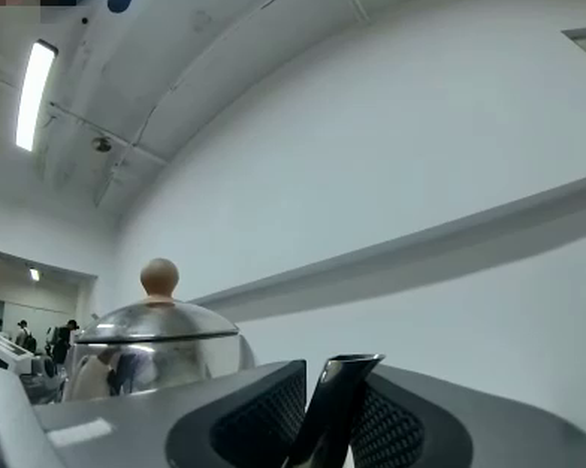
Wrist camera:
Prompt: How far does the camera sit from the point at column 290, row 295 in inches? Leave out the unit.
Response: 40.7

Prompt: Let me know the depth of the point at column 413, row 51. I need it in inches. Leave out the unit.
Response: 33.6

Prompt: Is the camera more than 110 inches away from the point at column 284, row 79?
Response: Nope.

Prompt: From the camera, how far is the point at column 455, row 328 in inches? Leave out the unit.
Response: 23.0

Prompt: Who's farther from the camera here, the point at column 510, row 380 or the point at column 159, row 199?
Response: point at column 159, row 199

